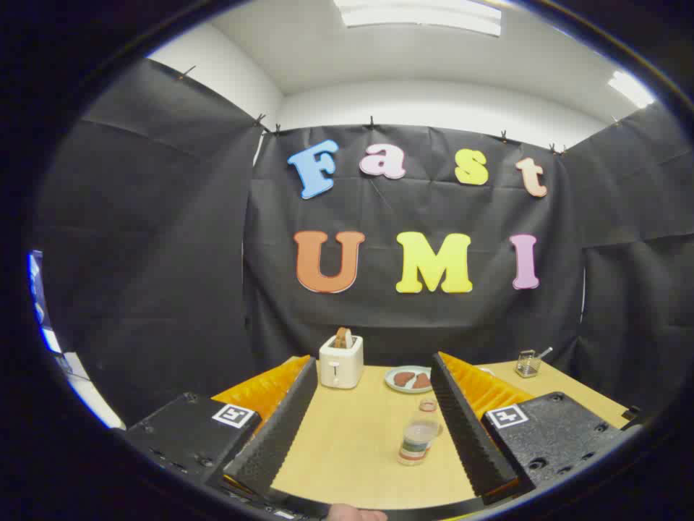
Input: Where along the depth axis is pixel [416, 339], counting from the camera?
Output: approx. 1.004 m
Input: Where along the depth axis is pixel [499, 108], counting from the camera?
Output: approx. 1.076 m
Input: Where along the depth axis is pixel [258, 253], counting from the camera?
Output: approx. 1.114 m
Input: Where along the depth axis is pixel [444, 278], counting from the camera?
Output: approx. 1.023 m
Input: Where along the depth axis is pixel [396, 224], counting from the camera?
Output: approx. 1.077 m
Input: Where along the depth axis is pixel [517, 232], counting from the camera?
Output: approx. 0.974 m
